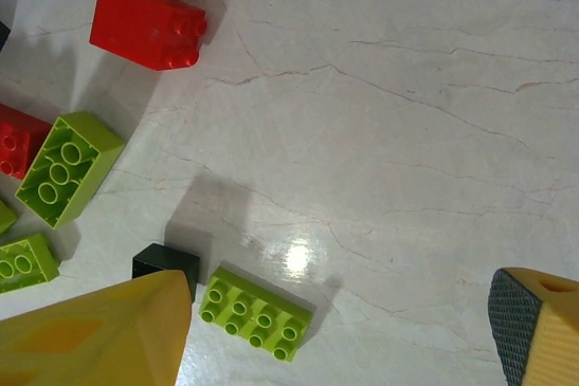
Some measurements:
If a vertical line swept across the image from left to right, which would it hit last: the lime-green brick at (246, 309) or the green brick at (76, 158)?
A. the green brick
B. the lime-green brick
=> B
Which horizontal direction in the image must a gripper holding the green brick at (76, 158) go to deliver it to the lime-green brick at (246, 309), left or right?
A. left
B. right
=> B
